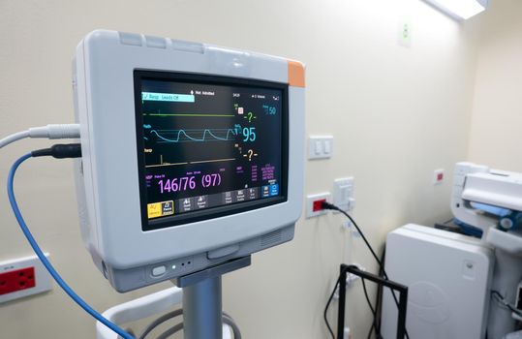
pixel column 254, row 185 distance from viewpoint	52 cm
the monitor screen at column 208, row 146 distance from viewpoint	48 cm
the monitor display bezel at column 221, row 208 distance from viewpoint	49 cm
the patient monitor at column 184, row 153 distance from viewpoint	46 cm
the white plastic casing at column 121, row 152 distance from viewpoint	40 cm
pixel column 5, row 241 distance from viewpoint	59 cm
